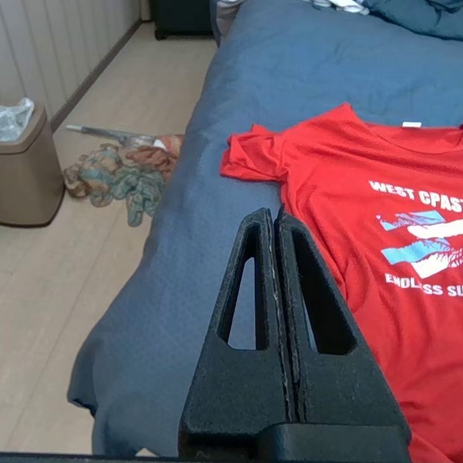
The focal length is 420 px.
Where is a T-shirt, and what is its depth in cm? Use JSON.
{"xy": [456, 214], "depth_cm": 52.3}
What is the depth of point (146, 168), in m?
1.35
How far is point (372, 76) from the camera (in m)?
0.76
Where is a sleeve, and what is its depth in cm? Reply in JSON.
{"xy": [253, 156], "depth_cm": 52.5}
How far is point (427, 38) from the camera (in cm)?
91.5
